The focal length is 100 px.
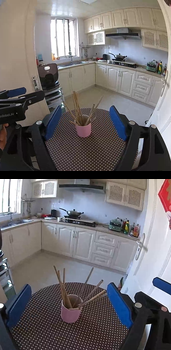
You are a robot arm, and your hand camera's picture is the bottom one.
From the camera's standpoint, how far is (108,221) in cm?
205.2

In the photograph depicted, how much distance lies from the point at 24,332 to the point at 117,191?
2.161 m

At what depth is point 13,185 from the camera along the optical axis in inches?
51.62

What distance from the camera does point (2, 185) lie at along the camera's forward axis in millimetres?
1058

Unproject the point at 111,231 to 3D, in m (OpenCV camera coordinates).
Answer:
(0.461, -0.555, 1.714)

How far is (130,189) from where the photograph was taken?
4.601 feet

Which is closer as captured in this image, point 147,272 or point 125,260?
point 147,272

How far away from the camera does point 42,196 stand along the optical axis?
1856 millimetres

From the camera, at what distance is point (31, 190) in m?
1.773

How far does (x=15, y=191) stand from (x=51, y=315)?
2484 millimetres

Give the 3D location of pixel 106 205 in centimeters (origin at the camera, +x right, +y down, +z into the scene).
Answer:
(47.9, -120.7, 187.5)

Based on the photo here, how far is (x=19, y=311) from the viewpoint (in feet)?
0.247

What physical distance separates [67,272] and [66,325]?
1413 millimetres

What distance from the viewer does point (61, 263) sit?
196.4 centimetres

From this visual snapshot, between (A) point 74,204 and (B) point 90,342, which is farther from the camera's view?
(A) point 74,204

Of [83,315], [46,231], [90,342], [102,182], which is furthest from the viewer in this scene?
[46,231]

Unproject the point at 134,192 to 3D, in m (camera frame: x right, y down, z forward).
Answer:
(0.966, -1.276, 1.414)

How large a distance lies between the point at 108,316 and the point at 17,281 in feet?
4.655

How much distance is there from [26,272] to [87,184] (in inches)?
75.54

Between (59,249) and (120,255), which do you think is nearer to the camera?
(120,255)

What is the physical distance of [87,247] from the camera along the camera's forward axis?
1.928 meters

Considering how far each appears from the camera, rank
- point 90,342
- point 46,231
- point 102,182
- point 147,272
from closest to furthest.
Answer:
point 90,342, point 147,272, point 102,182, point 46,231

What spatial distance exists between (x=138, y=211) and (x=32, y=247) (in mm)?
2307
